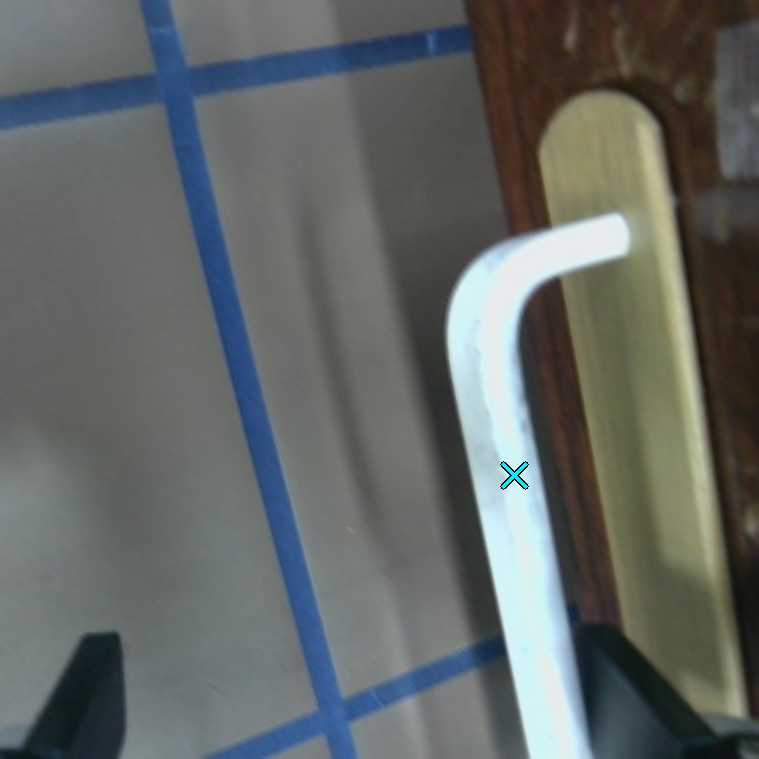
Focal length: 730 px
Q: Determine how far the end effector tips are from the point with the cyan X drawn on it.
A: Approximately 5.5cm.
